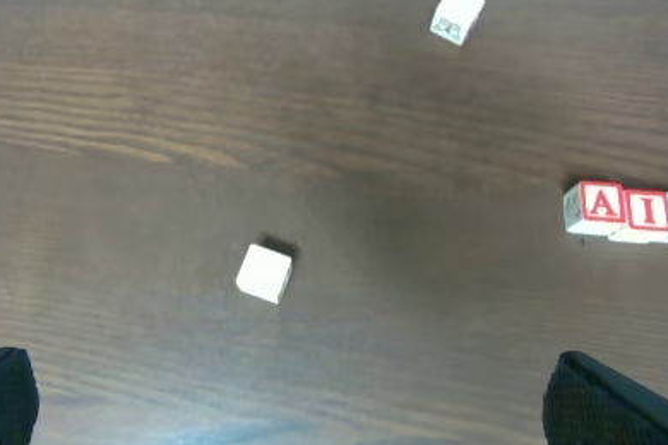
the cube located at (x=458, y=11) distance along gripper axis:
0.396 metres.
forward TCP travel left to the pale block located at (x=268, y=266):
0.249 metres.
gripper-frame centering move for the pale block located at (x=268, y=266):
0.012 metres to the left and 0.149 metres down.
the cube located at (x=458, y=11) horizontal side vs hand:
Right.
